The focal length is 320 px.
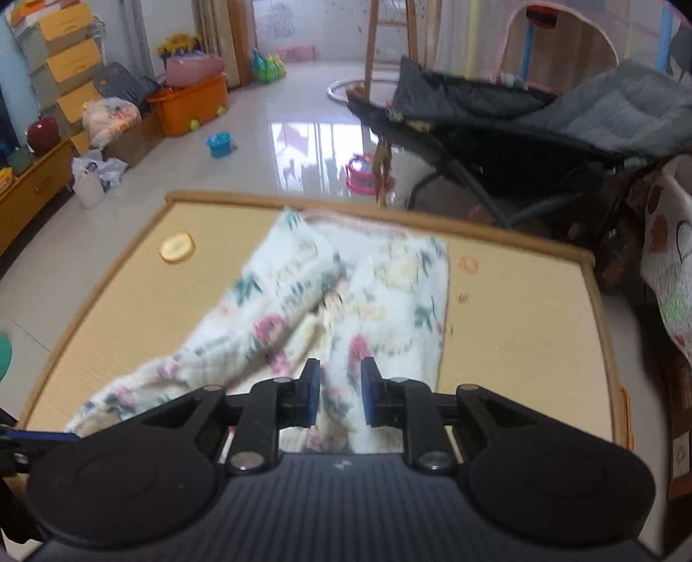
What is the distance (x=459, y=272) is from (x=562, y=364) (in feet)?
0.384

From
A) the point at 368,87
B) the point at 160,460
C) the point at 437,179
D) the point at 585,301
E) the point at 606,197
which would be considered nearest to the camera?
the point at 160,460

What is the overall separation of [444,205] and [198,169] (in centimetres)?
112.8

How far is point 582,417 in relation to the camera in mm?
170

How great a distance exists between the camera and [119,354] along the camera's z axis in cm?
21.5

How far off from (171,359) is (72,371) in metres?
0.149

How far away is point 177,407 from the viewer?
75 mm

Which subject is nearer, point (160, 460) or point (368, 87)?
point (160, 460)

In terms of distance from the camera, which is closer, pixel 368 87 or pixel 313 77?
pixel 368 87

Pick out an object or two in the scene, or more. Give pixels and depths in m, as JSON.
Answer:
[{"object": "orange storage bin", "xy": [190, 106], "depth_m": 1.595}]

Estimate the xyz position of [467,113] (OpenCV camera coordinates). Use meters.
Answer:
(0.383, -0.532, 0.804)

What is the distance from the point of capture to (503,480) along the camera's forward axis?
1.81 inches

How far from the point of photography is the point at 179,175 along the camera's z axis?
134.7 cm

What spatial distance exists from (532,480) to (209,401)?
0.080 meters

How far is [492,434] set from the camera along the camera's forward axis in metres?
0.061

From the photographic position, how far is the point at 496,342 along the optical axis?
215 mm

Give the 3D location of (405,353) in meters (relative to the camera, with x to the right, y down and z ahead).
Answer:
(0.039, 0.038, 0.188)

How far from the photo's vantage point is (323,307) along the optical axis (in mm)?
233
